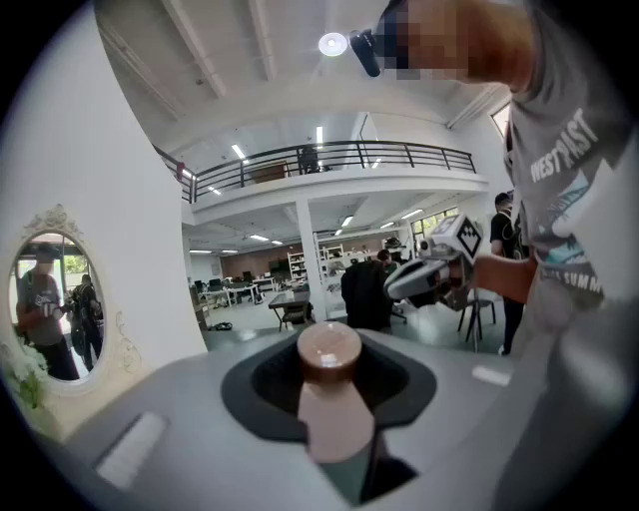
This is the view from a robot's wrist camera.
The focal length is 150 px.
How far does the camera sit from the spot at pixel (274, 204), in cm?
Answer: ~294.6cm
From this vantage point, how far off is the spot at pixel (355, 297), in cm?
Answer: ~135.1cm
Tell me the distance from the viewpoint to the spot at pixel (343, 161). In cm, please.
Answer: ~349.5cm
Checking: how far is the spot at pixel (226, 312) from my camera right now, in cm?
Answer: ~501.3cm
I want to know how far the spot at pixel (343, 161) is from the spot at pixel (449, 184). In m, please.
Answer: ~3.022m
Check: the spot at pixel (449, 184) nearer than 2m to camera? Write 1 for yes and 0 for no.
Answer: 0
